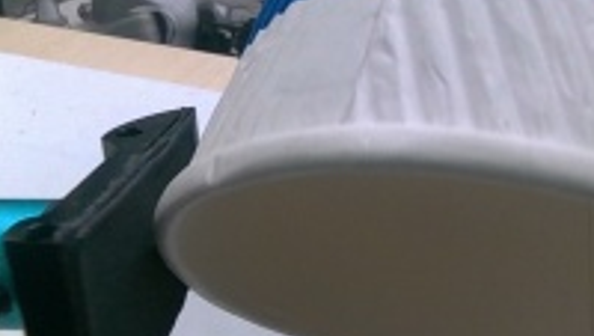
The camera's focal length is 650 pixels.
farther from camera (the cup at <488, 153> vs the surface at <236, 31>): The surface at <236, 31>.
farther from camera (the surface at <114, 13> vs the surface at <60, 63>): The surface at <114, 13>.
farther from camera (the surface at <96, 72> vs the surface at <87, 313>): The surface at <96, 72>.
the surface at <81, 90> distance to camera: 19.1in.
viewer distance to the surface at <108, 117>: 17.8in.
the cup at <488, 153> / the surface at <87, 313> distance: 1.8in.
